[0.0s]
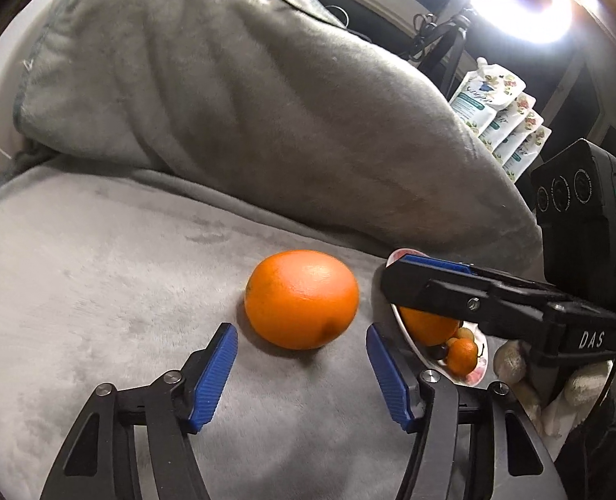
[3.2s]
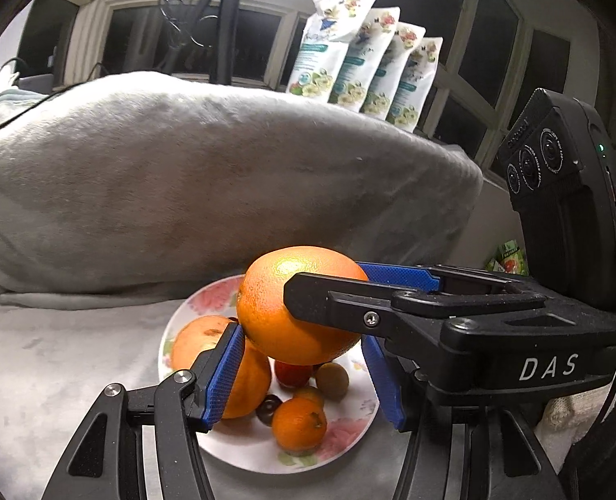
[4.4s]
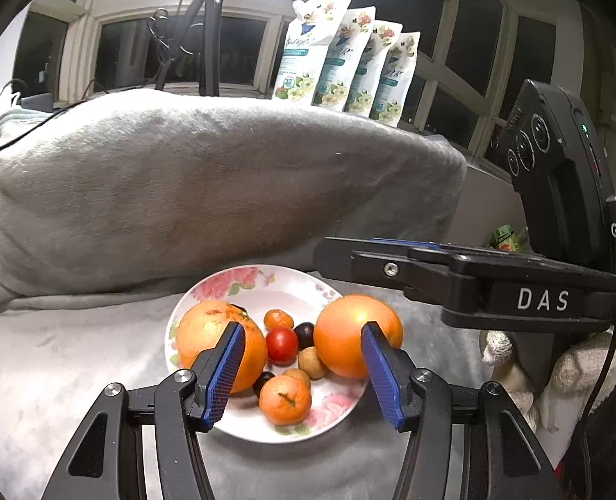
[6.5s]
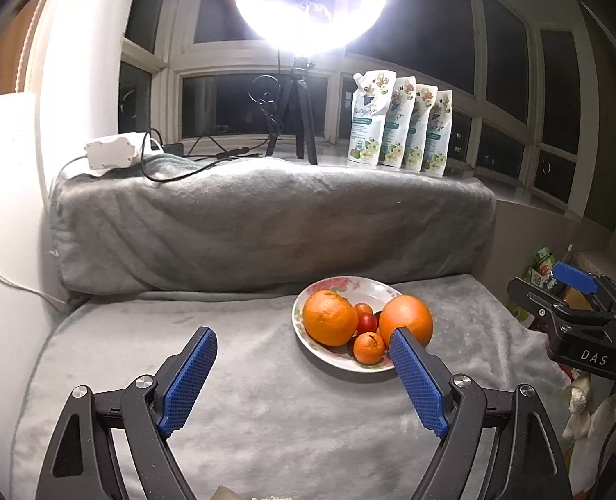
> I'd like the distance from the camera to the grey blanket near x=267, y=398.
Around 234 mm.
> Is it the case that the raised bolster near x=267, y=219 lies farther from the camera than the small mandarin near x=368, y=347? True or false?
true
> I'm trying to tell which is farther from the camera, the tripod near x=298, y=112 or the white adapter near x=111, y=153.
That would be the tripod.
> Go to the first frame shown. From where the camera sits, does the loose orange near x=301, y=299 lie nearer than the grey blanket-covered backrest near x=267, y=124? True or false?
true
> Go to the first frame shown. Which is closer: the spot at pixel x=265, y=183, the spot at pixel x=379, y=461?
It's the spot at pixel x=379, y=461.
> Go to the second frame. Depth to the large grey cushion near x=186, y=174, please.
It's 154 mm away.
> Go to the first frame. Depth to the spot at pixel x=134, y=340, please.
Around 113 mm.
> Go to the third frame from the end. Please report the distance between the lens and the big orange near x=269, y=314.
Maybe 104 mm.
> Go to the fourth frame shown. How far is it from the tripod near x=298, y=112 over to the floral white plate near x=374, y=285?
Looks like 326 mm.
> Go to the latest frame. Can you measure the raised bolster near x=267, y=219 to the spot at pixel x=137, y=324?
Around 249 mm, point to point.
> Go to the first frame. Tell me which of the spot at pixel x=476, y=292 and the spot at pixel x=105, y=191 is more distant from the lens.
I think the spot at pixel x=105, y=191.
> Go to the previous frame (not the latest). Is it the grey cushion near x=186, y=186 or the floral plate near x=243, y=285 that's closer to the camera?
Pretty sure it's the grey cushion.
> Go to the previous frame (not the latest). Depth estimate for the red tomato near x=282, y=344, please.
Roughly 197 mm from the viewpoint.
